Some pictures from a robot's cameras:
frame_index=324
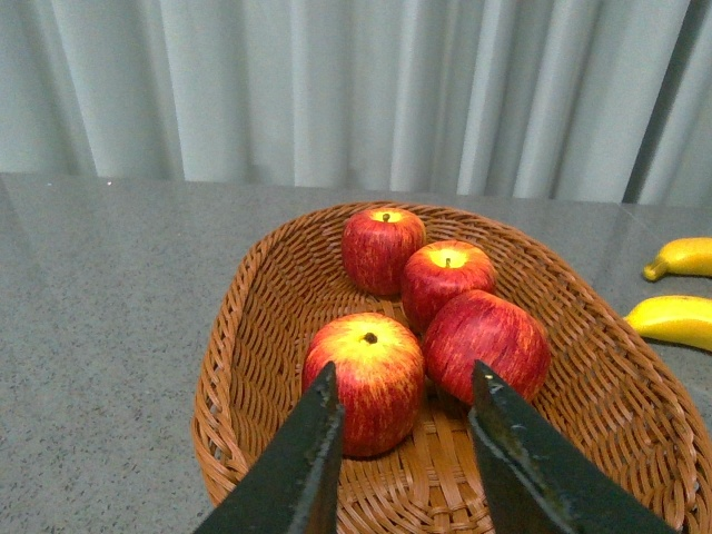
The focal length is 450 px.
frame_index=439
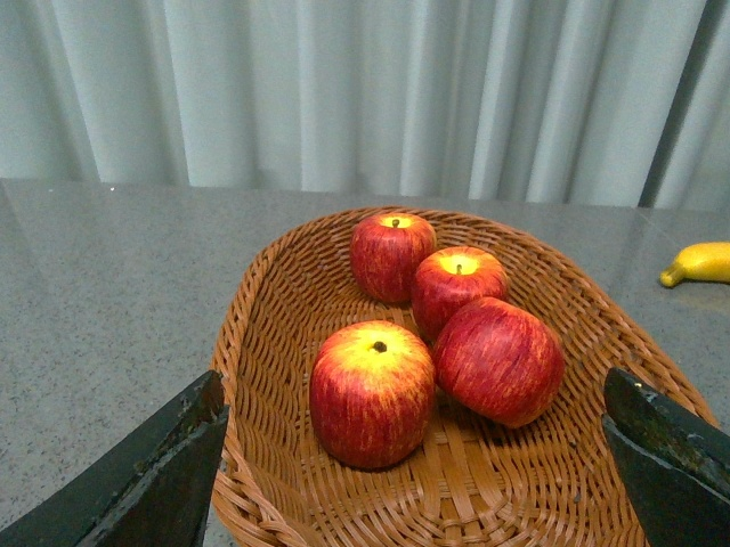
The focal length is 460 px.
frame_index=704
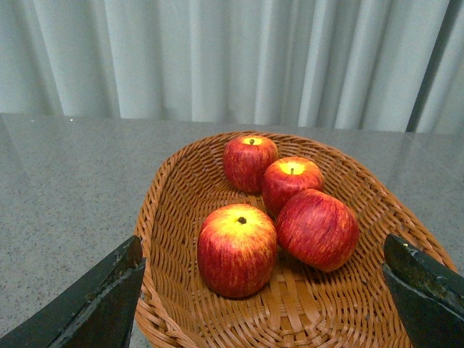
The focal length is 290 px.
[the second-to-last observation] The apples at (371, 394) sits 120 mm from the gripper's fingertips.
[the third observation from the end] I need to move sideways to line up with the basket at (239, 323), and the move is 77 mm to the left.
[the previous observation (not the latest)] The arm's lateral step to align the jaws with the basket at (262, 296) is 77 mm to the left.
